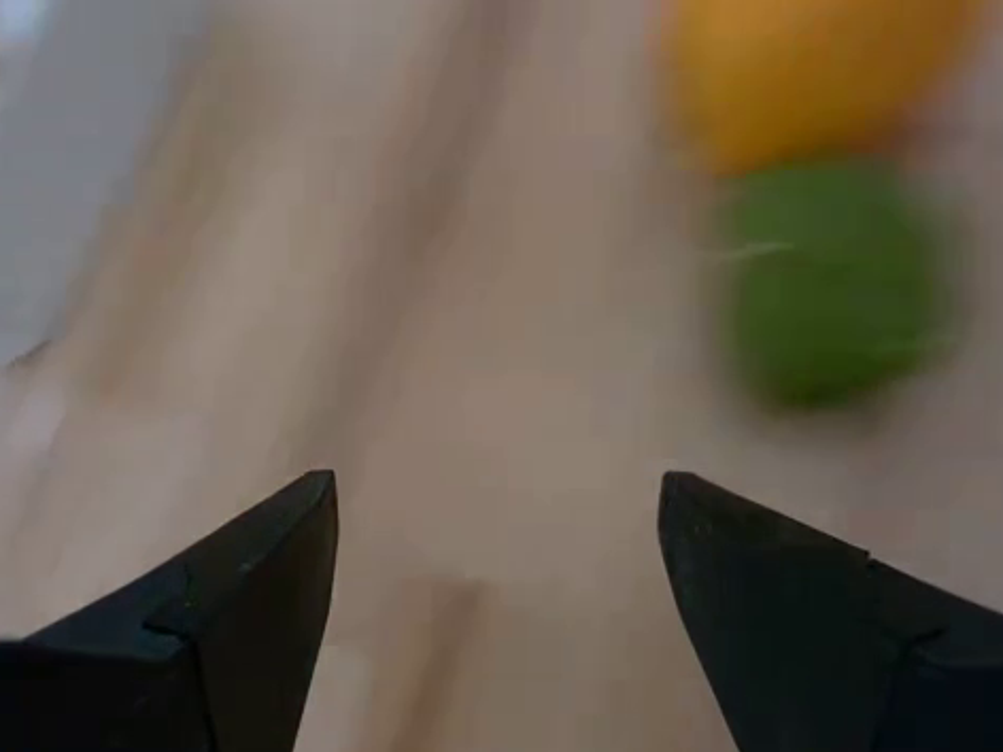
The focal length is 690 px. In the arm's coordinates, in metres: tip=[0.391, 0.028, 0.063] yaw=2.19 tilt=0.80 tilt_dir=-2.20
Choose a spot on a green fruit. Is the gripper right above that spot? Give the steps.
Green fruit: at (834, 243)
Where the gripper would land: (570, 565)
Offset right in the image ≈ 0.060 m
Offset up in the image ≈ 0.049 m
Image right, in the arm's axes = (cos(yaw), sin(yaw)) = (cos(2.19), sin(2.19)) = (-0.580, 0.814)
Image up, in the arm's axes = (-sin(yaw), cos(yaw)) = (-0.814, -0.580)
Move = offset right × image right + offset up × image up = 0.060 × (-0.580, 0.814) + 0.049 × (-0.814, -0.580) = (-0.075, 0.020) m
Goal = tip + move = (0.391, 0.028) + (-0.075, 0.020) = (0.316, 0.048) m
Distance to move = √((-0.075)² + 0.020²) = 0.078 m
Lined up (within 0.02 m)? 0.078 ≥ 0.02, so no
